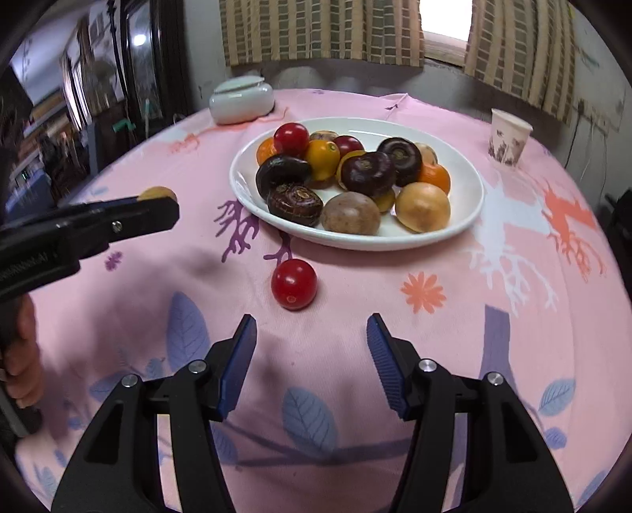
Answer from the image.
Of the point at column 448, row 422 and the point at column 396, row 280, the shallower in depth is the point at column 448, row 422.
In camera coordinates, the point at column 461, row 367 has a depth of 11 centimetres.
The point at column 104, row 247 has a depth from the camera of 9 centimetres.
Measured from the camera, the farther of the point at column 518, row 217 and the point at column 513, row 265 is the point at column 518, row 217.
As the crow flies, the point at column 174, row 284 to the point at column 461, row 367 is 21 centimetres.
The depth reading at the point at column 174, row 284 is 17 centimetres.
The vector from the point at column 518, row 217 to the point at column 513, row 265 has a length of 8 centimetres.
